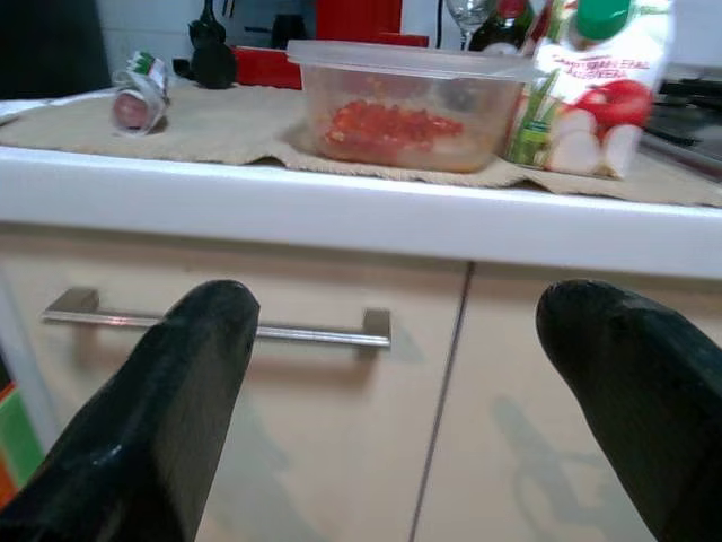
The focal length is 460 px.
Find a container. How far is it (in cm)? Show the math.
Position in the image: (407, 102)
Endpoints: (306, 99), (513, 117)
Span in pixels = √((513 - 306)² + (117 - 99)²) = 208 px
True span ≈ 11.6 cm
Distance = focal length × true span / span in pixels = 460 × 11.6 / 208 = 25.7 cm
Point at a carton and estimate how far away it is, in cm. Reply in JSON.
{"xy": [587, 96], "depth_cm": 25.3}
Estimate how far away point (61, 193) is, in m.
0.245
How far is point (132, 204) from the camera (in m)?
0.247
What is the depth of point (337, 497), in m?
0.377
